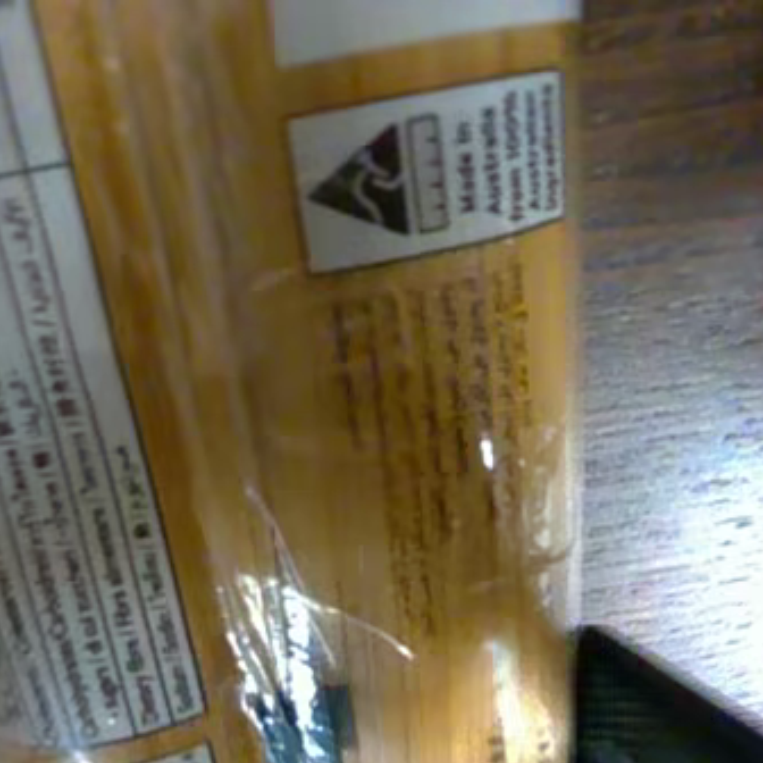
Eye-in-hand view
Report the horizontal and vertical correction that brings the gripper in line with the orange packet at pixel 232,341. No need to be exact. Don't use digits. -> left: zero centimetres, up: five centimetres
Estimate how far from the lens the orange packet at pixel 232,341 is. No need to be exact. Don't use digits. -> five centimetres
